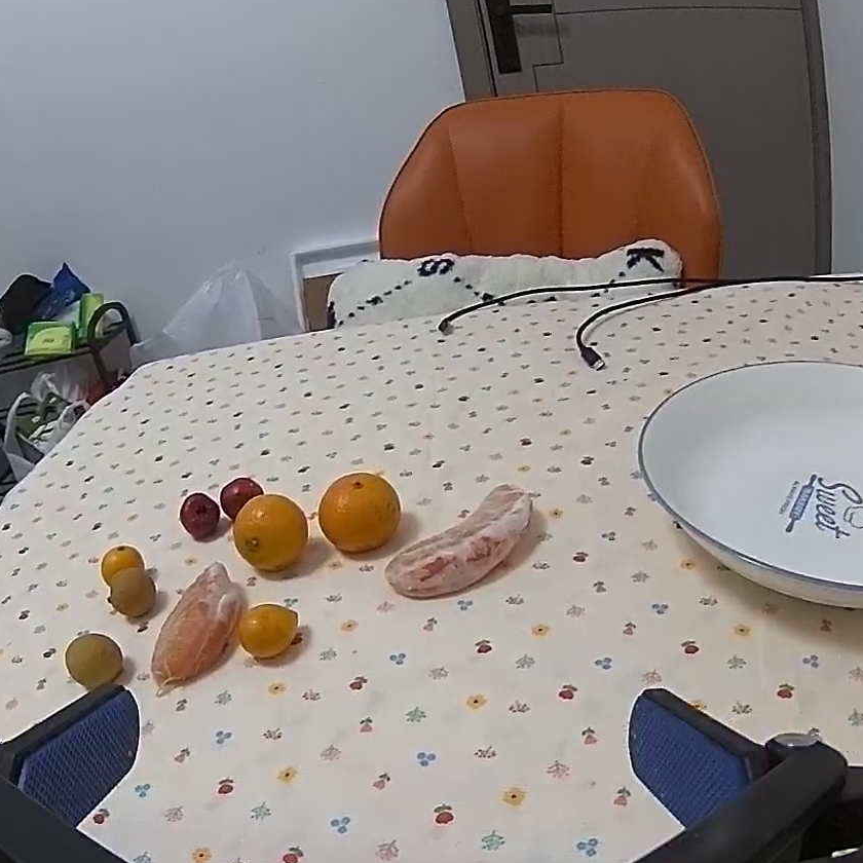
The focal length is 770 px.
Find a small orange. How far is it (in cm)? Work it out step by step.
Location: (361, 504)
Endpoints: (319, 513), (400, 513)
Size in the image = 400 - 319 = 81 px
Actual size: about 4.2 cm
Distance = focal length * actual size / size in the image = 770 * 4.2 / 81 = 39.9 cm
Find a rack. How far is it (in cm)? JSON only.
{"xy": [12, 366], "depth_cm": 192.9}
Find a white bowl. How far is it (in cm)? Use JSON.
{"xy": [852, 486], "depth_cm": 34.9}
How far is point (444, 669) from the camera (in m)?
0.321
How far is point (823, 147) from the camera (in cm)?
148.0
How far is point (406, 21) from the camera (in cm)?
151.2
